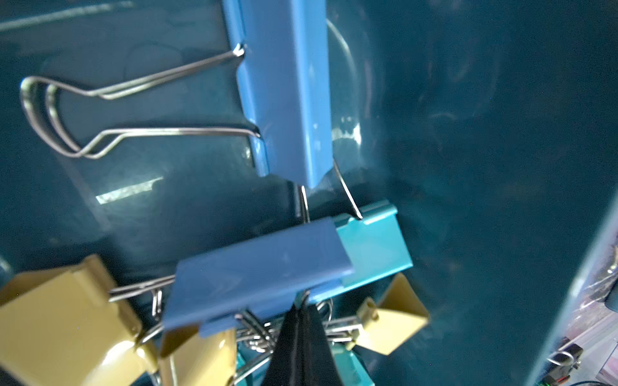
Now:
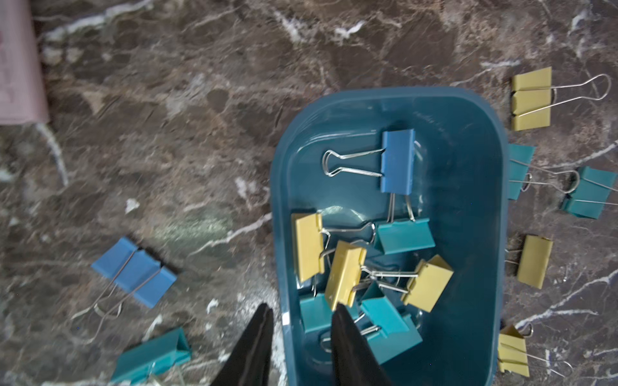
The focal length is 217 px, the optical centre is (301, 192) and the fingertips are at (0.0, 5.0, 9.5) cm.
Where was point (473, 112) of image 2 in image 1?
out of view
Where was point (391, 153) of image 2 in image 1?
[263, 69]
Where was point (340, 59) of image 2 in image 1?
out of view
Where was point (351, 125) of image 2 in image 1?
out of view
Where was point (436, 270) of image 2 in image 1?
[396, 317]
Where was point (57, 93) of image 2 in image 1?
out of view
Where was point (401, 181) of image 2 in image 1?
[301, 157]
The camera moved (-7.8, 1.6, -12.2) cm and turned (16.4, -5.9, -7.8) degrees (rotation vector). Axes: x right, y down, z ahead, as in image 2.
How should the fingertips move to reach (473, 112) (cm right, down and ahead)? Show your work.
In image 1: out of view, so can't triangulate
Depth by eye ≈ 14.4 cm
Right of the camera ≈ 11.5 cm
Down from the camera ≈ -5.0 cm
From the fingertips = (right, down, depth) - fingertips = (11.5, -5.0, 14.4) - (0.0, 5.0, 9.5) = (11.5, -10.0, 4.9) cm
Would the fingertips close on that exact spot? no
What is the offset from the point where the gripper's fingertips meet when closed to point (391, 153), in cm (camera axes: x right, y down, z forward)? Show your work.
In image 1: (263, 69)
Lens distortion: small
Without the rotation = (263, 69) rotated by (-16.4, 5.9, 7.8) degrees = (300, 140)
Shift in x = 300 - 391 = -91 px
Pixels from centre = 300 - 301 = -1 px
Depth = (focal length · move right - pixels from centre · move ahead) / shift = (217 · (-7.8) - (-1) · (-12.2)) / (-91) = (-1692.6 - 12.2) / (-91) = -1704.8 / (-91) = 18.7 cm
Right of the camera ≈ 7.8 cm
Down from the camera ≈ -3.1 cm
From the fingertips = (right, down, depth) - fingertips = (7.8, -3.1, 18.7) - (0.0, 5.0, 9.5) = (7.8, -8.1, 9.2) cm
Would the fingertips close on that exact spot? no
